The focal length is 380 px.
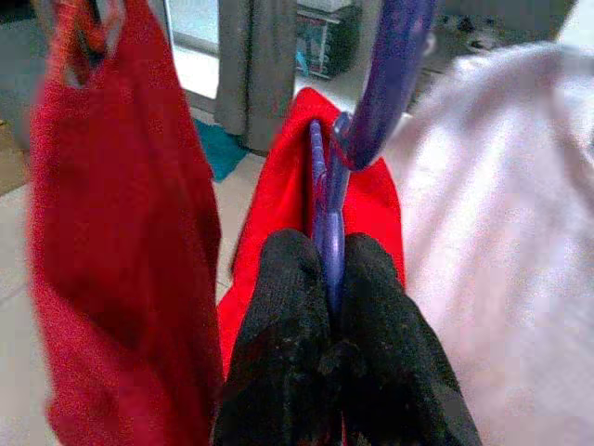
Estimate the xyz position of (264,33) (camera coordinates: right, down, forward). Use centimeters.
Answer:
(-10.0, -54.9, 111.8)

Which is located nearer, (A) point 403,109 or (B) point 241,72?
(A) point 403,109

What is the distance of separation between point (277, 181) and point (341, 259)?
0.08 m

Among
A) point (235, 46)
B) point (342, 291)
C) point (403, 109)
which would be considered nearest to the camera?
point (403, 109)

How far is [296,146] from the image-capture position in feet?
0.49

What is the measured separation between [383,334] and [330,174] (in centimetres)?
3.4

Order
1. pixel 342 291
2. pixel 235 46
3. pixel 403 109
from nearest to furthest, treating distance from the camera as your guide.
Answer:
1. pixel 403 109
2. pixel 342 291
3. pixel 235 46

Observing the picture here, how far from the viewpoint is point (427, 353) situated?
0.199ft

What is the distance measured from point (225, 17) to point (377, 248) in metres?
1.24

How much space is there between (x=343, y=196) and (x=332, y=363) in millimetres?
36

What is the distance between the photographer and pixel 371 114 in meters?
0.06

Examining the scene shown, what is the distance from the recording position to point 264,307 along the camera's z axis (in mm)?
67

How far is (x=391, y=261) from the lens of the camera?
0.08 m

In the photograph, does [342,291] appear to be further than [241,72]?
No

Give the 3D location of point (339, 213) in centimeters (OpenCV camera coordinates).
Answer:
(0.9, -0.1, 8.5)

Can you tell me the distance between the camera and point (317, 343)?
0.06 m

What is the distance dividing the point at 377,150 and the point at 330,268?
0.03m

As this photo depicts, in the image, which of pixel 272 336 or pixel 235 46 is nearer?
pixel 272 336

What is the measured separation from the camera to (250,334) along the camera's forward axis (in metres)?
0.06

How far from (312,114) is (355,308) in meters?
0.10

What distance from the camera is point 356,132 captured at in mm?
59

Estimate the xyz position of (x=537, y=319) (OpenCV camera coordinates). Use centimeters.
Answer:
(15.5, 6.5, 24.1)

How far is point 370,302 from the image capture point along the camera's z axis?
69mm
